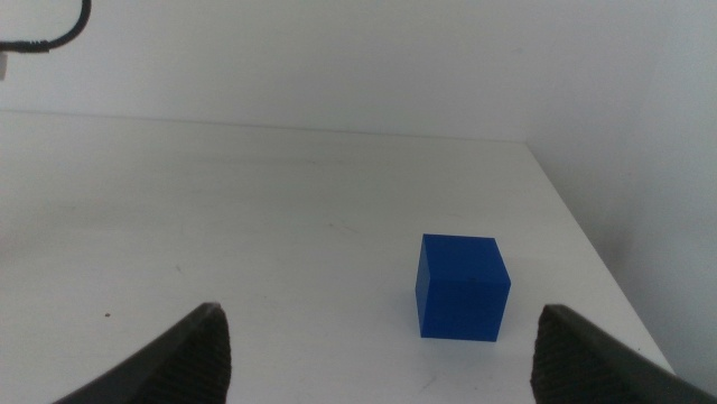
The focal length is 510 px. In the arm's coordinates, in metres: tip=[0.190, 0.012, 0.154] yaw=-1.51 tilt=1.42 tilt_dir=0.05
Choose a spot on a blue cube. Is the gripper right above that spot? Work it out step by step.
Blue cube: at (461, 286)
Going straight down, the gripper lands: below the image
Offset right in the image ≈ 0.065 m
Offset up in the image ≈ 0.162 m
Image right, in the arm's axes = (cos(yaw), sin(yaw)) = (cos(-1.51), sin(-1.51)) = (0.061, -0.998)
Image up, in the arm's axes = (-sin(yaw), cos(yaw)) = (0.998, 0.061)
Move = offset right × image right + offset up × image up = 0.065 × (0.061, -0.998) + 0.162 × (0.998, 0.061) = (0.166, -0.055) m
Goal = tip + move = (0.190, 0.012) + (0.166, -0.055) = (0.356, -0.043) m
Length of the move = √(0.166² + (-0.055)²) = 0.175 m
Lined up (within 0.02 m)? 0.175 ≥ 0.02, so no
